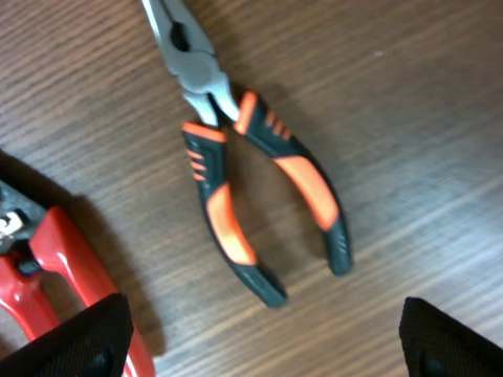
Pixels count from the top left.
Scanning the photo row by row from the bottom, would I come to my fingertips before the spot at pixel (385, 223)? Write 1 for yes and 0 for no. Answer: 1.
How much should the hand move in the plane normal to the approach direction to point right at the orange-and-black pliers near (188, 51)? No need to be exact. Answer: It's 3 cm to the left and 6 cm up in the gripper's frame.
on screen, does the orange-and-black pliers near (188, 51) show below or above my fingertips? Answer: The orange-and-black pliers near (188, 51) appears above the fingertips in the photo.
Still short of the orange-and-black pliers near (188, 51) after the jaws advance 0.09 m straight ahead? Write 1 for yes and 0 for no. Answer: 0
